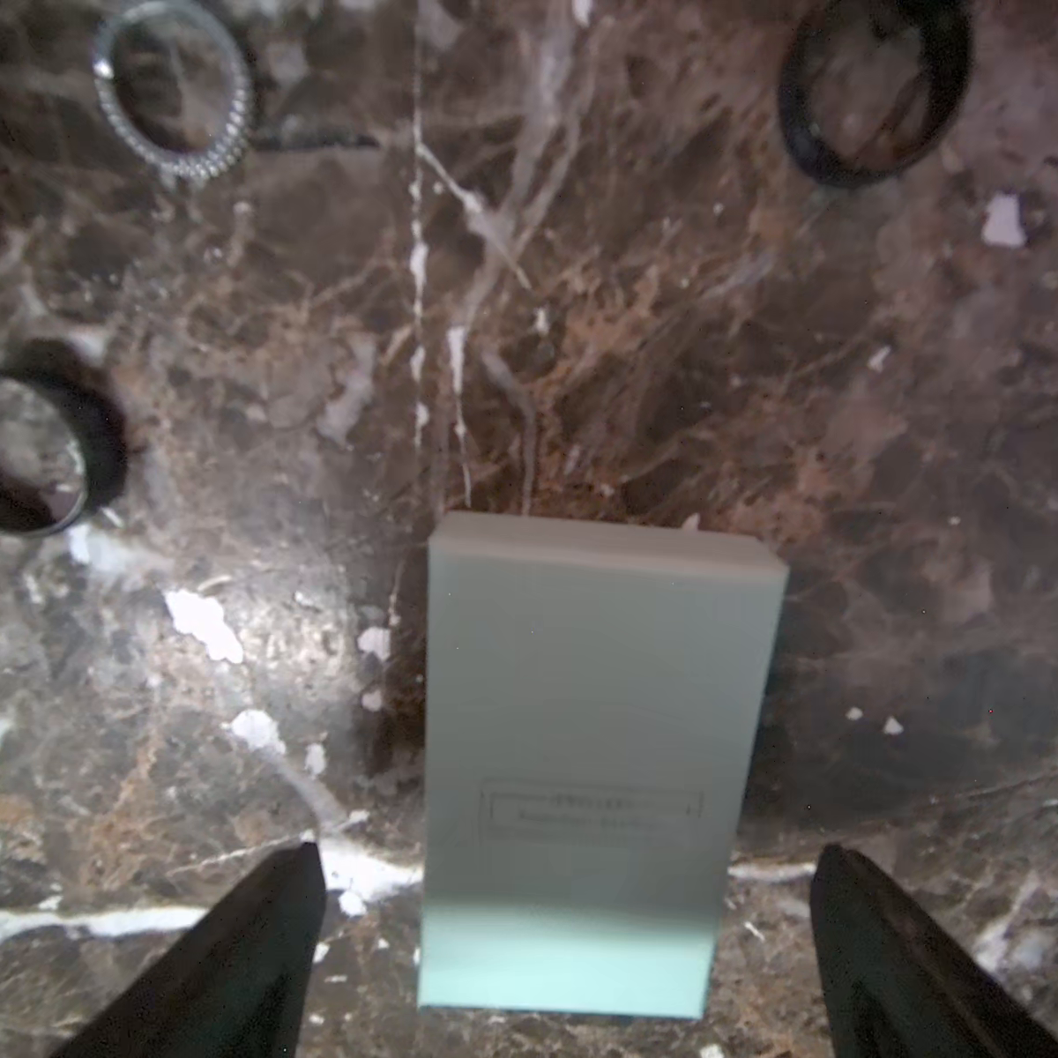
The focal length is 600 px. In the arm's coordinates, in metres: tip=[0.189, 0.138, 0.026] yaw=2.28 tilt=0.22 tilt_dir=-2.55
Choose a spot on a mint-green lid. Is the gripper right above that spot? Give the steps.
Mint-green lid: at (593, 732)
Spot straight below the gripper: (565, 874)
Error right in the picture ≈ 0.004 m
Error up in the picture ≈ 0.025 m
Picture right, in the arm's axes = (cos(yaw), sin(yaw)) = (cos(2.28), sin(2.28)) = (-0.651, 0.759)
Picture up, in the arm's axes = (-sin(yaw), cos(yaw)) = (-0.759, -0.651)
Move = error right × picture right + error up × picture up = 0.004 × (-0.651, 0.759) + 0.025 × (-0.759, -0.651) = (-0.022, -0.013) m
Goal = tip + move = (0.189, 0.138) + (-0.022, -0.013) = (0.167, 0.125) m
Distance to move = √((-0.022)² + (-0.013)²) = 0.026 m
Lined up (within 0.02 m)? 0.026 ≥ 0.02, so no
